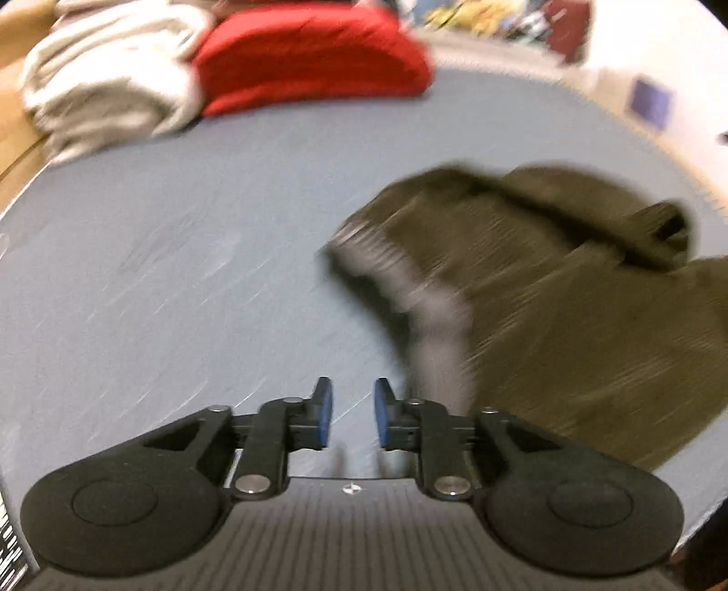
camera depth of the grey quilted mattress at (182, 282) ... 355 millimetres.
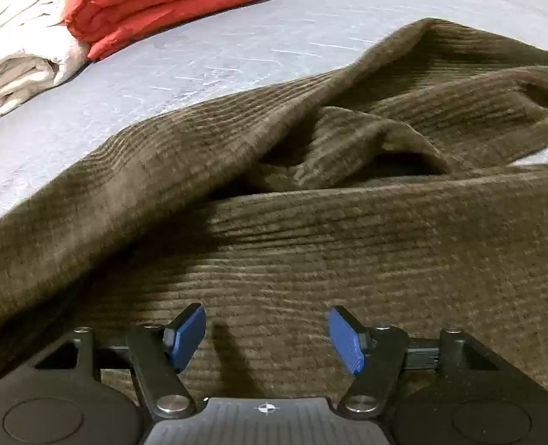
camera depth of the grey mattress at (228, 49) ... 473 millimetres.
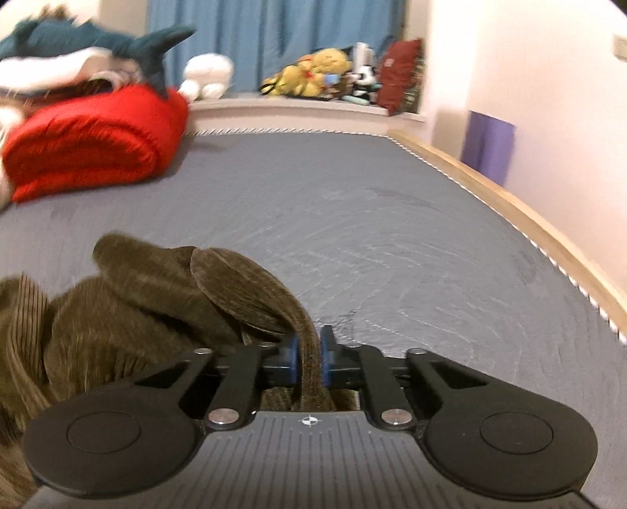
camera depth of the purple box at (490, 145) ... 859 millimetres.
